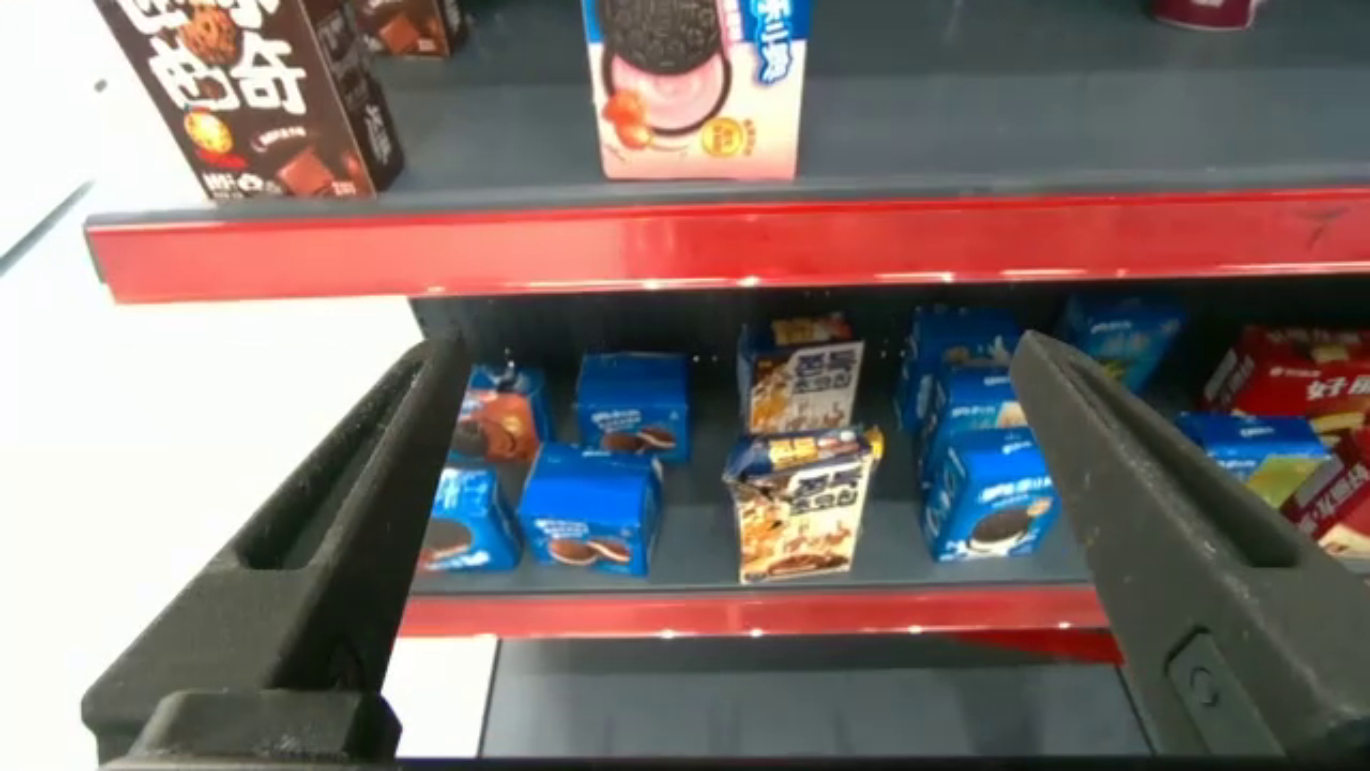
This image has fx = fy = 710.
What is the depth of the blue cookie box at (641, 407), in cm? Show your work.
Real size ~ 10.4 cm
Endpoints: (576, 407), (688, 407)
Size in pixels = 688 - 576 = 112 px
Distance from the camera = focal length * real size / size in pixels = 710 * 10.4 / 112 = 65.9 cm
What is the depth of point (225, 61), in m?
0.29
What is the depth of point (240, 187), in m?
0.33
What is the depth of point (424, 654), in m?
0.97
